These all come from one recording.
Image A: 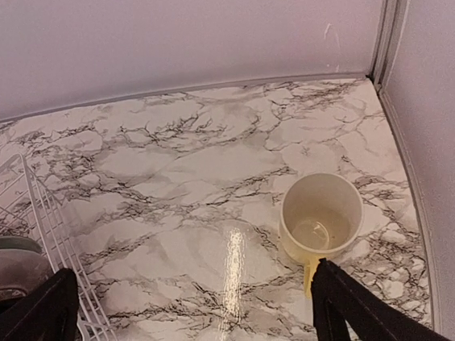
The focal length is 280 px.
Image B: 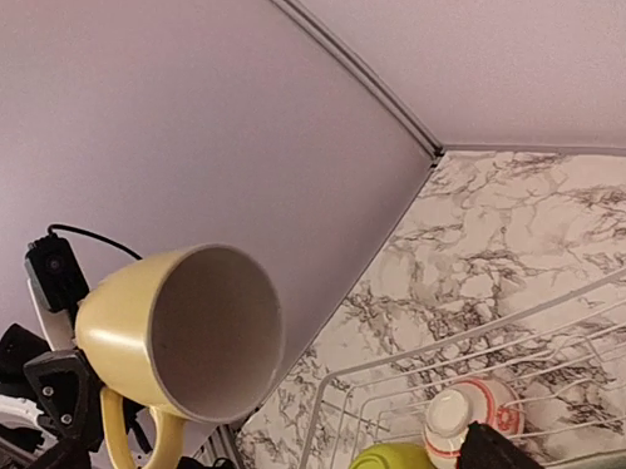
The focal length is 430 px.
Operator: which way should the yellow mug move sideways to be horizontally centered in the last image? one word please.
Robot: right
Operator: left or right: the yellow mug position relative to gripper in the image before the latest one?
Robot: right
